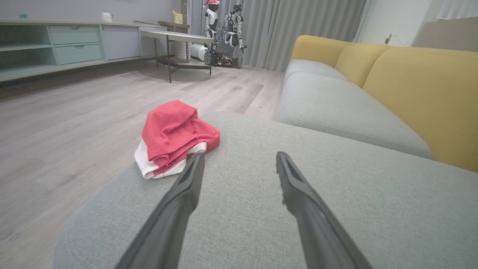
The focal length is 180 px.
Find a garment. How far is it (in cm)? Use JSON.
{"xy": [174, 136], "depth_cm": 31.9}
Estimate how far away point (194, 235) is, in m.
0.22
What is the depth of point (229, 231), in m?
0.23
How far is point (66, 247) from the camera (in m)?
0.21
